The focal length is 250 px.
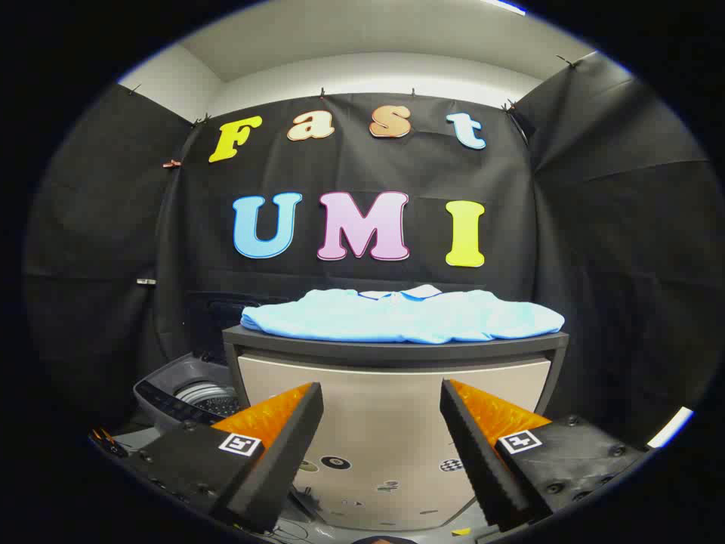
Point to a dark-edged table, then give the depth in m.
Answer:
[393,351], 0.224 m

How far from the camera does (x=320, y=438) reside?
239 mm

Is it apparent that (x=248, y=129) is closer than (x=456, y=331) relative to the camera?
No

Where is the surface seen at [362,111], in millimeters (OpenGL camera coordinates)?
(-20, 866, -930)

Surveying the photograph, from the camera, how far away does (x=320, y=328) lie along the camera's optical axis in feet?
0.82

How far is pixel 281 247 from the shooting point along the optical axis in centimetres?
93.4

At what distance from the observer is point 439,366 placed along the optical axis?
225mm

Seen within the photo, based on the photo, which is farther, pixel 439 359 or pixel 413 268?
pixel 413 268

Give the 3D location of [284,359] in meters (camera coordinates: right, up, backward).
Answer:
(-0.088, -0.109, -0.248)

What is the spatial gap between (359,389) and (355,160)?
0.96 metres

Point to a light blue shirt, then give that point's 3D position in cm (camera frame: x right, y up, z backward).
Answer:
(402,315), at (4.9, -6.2, -30.0)

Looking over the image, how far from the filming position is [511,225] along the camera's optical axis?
851mm

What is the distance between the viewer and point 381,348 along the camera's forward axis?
22.6 centimetres

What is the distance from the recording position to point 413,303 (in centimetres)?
37.6

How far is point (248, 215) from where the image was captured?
940mm

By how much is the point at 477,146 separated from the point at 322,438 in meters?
1.22

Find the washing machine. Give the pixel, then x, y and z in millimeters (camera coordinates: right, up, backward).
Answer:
(190, 397), at (-488, -381, -470)

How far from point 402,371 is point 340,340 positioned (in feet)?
0.24

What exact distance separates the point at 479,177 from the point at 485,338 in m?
0.92

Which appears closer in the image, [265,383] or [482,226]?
[265,383]
